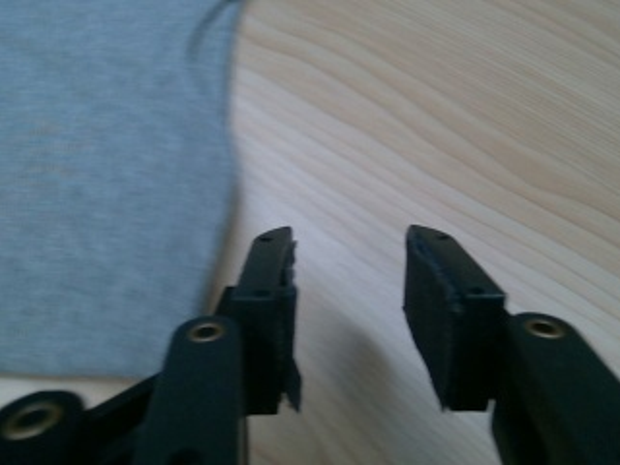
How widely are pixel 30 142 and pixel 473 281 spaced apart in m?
0.164

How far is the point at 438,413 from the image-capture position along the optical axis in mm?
114

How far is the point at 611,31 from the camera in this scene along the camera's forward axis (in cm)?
20.2

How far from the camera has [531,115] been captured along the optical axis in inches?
6.77

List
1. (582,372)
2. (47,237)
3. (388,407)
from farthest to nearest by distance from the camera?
(47,237) → (388,407) → (582,372)

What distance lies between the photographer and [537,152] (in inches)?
6.37

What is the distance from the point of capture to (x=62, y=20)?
0.638 feet

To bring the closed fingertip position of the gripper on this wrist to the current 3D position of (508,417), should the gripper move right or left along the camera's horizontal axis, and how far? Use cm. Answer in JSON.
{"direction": "right", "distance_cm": 2.2}

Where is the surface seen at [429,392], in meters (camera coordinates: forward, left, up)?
(0.116, -0.033, -0.044)

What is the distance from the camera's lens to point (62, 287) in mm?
130

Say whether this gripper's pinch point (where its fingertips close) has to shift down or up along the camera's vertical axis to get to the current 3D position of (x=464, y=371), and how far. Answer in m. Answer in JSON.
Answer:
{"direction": "down", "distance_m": 0.018}

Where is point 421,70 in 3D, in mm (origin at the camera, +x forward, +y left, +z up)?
(184, -49, 71)

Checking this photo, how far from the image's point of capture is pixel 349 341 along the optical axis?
0.123 meters

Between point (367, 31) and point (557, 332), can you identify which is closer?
point (557, 332)

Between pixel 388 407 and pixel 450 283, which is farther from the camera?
pixel 388 407

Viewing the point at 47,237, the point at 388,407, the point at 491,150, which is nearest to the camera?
the point at 388,407

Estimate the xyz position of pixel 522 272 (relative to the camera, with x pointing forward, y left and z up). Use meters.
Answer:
(0.135, -0.069, -0.013)

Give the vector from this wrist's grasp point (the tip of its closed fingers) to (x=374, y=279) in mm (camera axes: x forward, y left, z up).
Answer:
(21, -10, -9)

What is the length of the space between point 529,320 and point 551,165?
0.113m

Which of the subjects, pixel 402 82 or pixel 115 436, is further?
pixel 402 82

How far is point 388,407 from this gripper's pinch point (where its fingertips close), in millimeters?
43

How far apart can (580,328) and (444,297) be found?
0.080 m

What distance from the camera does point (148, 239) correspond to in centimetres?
13.9

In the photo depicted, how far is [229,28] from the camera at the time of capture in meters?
0.193

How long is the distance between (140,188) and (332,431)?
0.102 m

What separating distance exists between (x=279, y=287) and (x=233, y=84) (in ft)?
0.414

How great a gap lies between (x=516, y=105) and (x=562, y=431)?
0.157m
